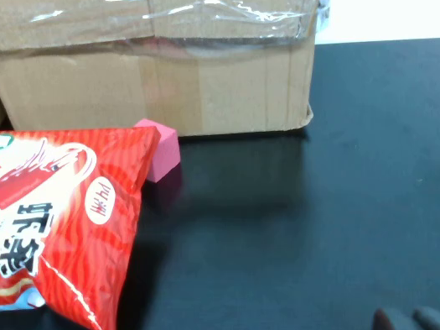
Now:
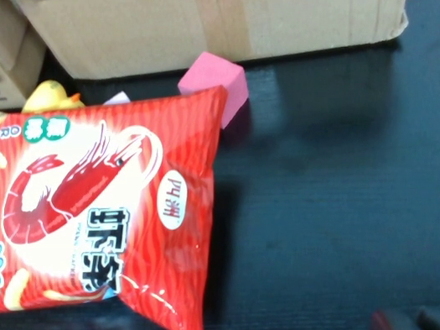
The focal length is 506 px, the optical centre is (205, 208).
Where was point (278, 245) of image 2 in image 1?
[198, 270]
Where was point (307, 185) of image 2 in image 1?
[227, 225]
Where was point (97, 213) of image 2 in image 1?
[25, 206]
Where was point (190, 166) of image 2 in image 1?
[121, 180]
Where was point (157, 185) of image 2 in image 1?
[88, 185]
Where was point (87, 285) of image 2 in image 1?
[3, 267]
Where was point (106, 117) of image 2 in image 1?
[48, 136]
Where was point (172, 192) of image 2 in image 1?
[100, 194]
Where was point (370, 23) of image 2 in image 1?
[282, 111]
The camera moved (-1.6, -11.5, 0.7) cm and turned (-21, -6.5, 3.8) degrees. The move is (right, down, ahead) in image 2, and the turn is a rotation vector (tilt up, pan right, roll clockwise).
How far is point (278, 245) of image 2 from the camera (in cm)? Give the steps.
In image 1: (198, 270)
Lens distortion: small
Corrected for the turn = (198, 270) rotated by (21, 6.5, -3.8) degrees = (255, 80)
Disparity in y = 80 - 245 = -165 px
Pixels from centre = 80 - 208 = -128 px
Depth = (focal length * move down - pixels from centre * move ahead) / disparity = (506 * (-11.5) - (-128) * 0.7) / (-165) = (-5819 - (-89.6)) / (-165) = -5729.4 / (-165) = 34.7 cm
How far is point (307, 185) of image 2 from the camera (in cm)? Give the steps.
In image 1: (227, 225)
Lens distortion: small
Corrected for the turn = (227, 225) rotated by (21, 6.5, -3.8) degrees = (283, 28)
Disparity in y = 28 - 185 = -157 px
Pixels from centre = 28 - 208 = -180 px
Depth = (focal length * move down - pixels from centre * move ahead) / disparity = (506 * (-11.5) - (-180) * 0.7) / (-157) = (-5819 - (-126)) / (-157) = -5693 / (-157) = 36.3 cm
